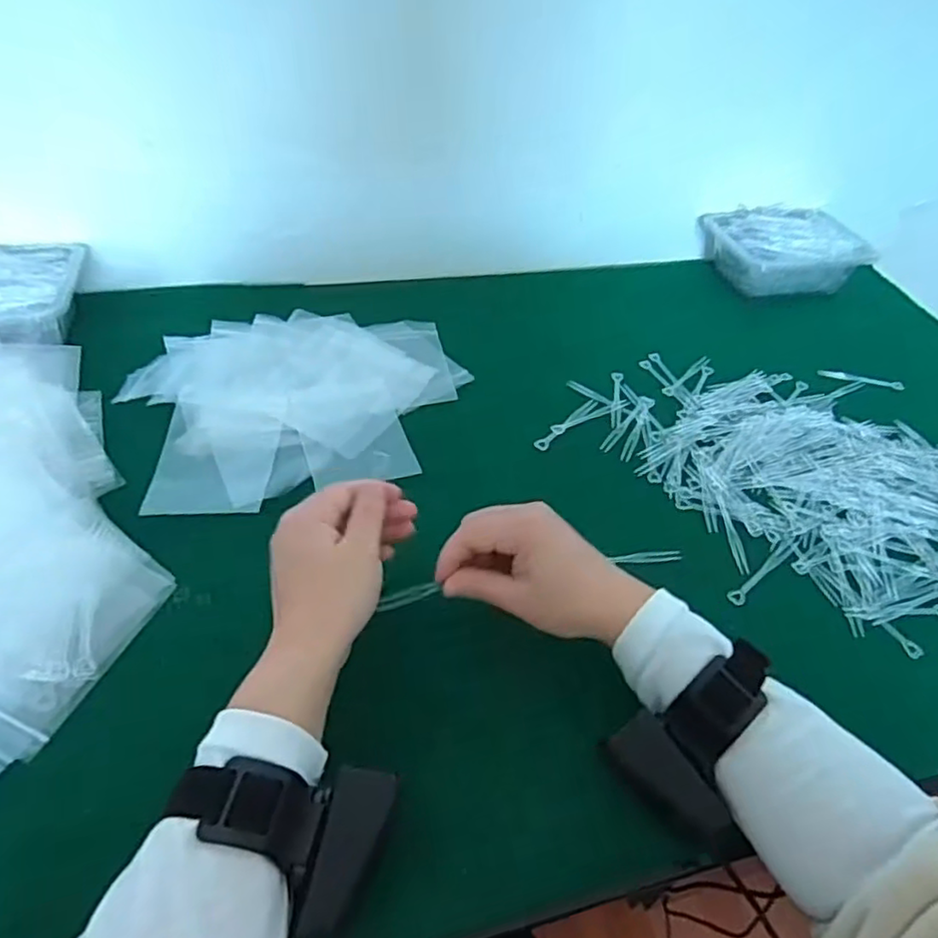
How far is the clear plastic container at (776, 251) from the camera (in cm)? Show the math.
Edge pixels: (704, 257), (873, 248)
True size ≈ 20.3 cm
Size in the image = √((873 - 704)² + (257 - 248)²) = 169 px
Focal length ≈ 650 px
Depth = focal length · true size / size in the image = 650 · 20.3 / 169 = 78.1 cm
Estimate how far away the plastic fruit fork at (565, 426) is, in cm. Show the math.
Edge pixels: (534, 447), (599, 405)
True size ≈ 6.9 cm
Size in the image = √((599 - 534)² + (447 - 405)²) = 77 px
Depth = focal length · true size / size in the image = 650 · 6.9 / 77 = 58.2 cm
